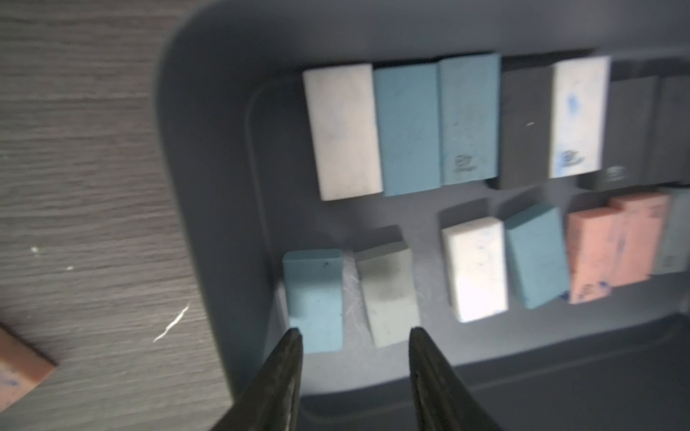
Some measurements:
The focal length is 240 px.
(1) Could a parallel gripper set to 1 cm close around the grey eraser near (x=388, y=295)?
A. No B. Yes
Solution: A
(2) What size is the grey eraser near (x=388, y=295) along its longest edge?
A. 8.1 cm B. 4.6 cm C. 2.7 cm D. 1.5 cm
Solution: B
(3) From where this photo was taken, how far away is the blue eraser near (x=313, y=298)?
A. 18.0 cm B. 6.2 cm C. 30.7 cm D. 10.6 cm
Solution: D
